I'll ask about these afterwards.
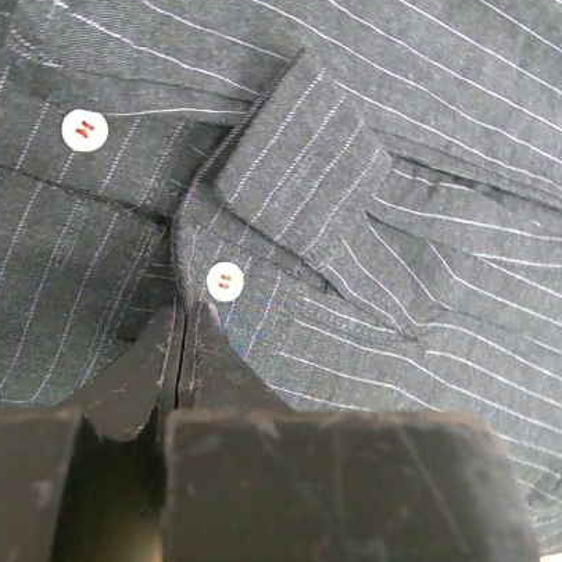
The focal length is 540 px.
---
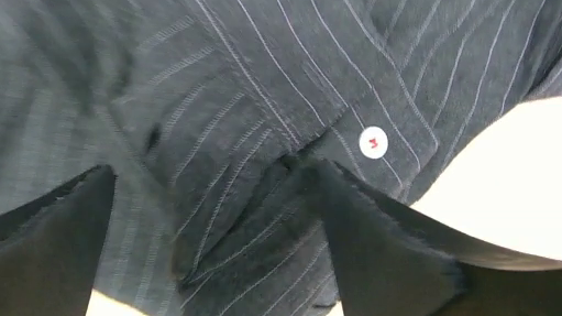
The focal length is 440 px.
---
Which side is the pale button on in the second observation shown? Right
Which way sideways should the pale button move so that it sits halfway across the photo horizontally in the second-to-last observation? Right
